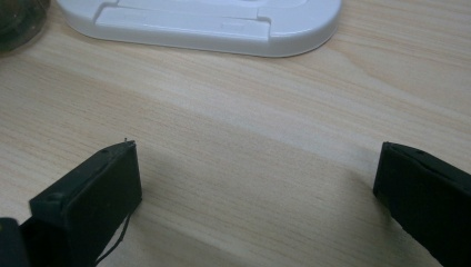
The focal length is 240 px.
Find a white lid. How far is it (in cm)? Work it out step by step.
Position in the image: (266, 28)
Endpoints: (74, 28), (336, 28)
Size in pixels = 336 - 74 = 262 px
True size ~ 14.6 cm
Distance from the camera = focal length * true size / size in pixels = 240 * 14.6 / 262 = 13.4 cm
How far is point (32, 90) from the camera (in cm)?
12.1
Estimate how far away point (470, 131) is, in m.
0.11
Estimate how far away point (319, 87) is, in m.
0.12
